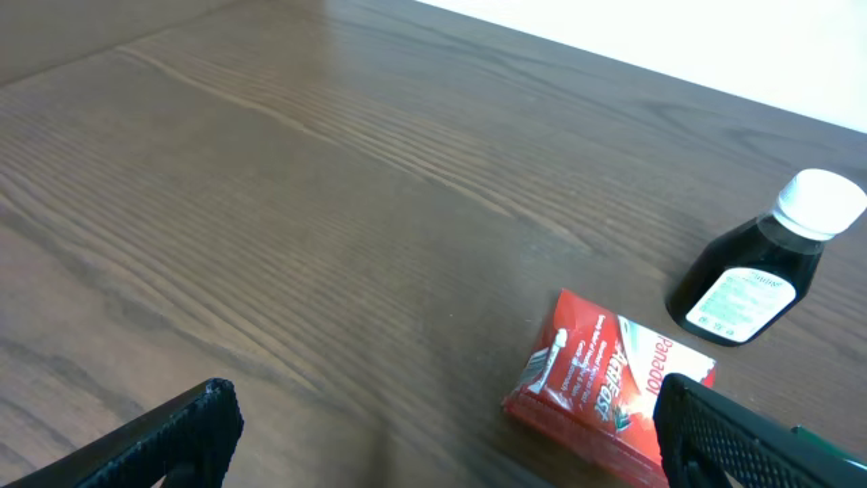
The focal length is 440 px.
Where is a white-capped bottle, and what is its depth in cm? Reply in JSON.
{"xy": [748, 278], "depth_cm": 23.2}
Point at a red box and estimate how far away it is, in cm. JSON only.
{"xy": [600, 363], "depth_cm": 21.5}
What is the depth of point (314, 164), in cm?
35.4
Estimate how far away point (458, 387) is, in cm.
23.7
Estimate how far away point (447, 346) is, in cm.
25.3
